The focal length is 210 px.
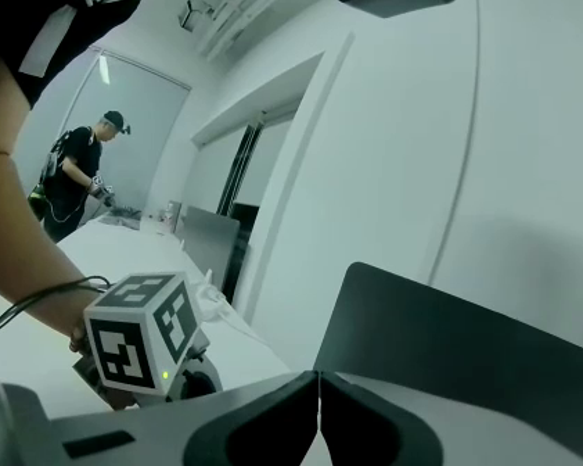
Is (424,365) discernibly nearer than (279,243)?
Yes

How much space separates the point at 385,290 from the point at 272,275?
445 millimetres

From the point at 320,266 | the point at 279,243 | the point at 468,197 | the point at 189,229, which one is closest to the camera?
the point at 468,197

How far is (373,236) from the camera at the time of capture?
462 mm

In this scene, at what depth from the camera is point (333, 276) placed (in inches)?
20.18

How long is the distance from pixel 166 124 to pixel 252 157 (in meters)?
1.77

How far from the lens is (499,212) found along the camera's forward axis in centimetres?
28.3

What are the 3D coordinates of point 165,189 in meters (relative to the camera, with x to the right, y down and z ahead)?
(-1.558, -0.564, 2.481)

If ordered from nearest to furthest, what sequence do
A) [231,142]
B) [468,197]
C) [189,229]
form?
[468,197] → [189,229] → [231,142]

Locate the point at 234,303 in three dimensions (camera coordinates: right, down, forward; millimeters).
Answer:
(-200, 236, 697)

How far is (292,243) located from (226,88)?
2.33 metres

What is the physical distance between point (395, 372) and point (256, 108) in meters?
1.68

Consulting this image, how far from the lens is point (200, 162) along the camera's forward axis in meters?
2.32

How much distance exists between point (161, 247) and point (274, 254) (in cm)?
85.9

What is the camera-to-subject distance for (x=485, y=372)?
147 mm

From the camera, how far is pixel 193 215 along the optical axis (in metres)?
1.16

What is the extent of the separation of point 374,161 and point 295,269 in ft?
1.21

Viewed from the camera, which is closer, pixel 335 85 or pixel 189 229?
pixel 335 85

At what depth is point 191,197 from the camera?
2.18m

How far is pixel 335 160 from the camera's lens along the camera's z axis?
1.987 ft

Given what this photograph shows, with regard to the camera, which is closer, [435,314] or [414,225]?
[435,314]

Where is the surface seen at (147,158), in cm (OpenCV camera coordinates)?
(-174.2, -92.4, 233.0)

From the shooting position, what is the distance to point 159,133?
7.703 feet
